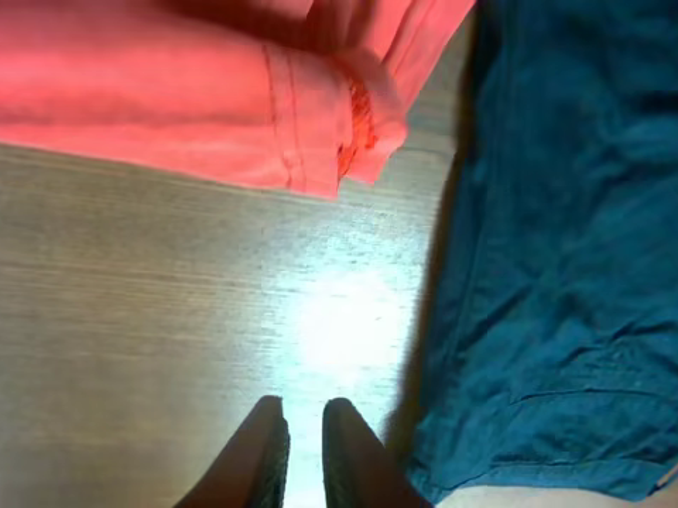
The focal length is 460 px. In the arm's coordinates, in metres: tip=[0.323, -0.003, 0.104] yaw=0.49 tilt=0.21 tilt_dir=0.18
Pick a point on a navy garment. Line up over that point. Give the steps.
Navy garment: at (591, 378)
Spot straight below the gripper: (249, 209)
Offset right in the picture ≈ 0.194 m
Offset up in the picture ≈ -0.116 m
Picture right, in the arm's axes = (cos(yaw), sin(yaw)) = (cos(0.49), sin(0.49)) = (0.882, 0.471)
Picture up, in the arm's axes = (-sin(yaw), cos(yaw)) = (-0.471, 0.882)
Move = offset right × picture right + offset up × picture up = 0.194 × (0.882, 0.471) + (-0.116) × (-0.471, 0.882) = (0.226, -0.011) m
Target = tip + move = (0.323, -0.003) + (0.226, -0.011) = (0.549, -0.014) m
Length of the move = √(0.226² + (-0.011)²) = 0.226 m
Lined up already (within 0.02 m)? 0.226 ≥ 0.02, so no
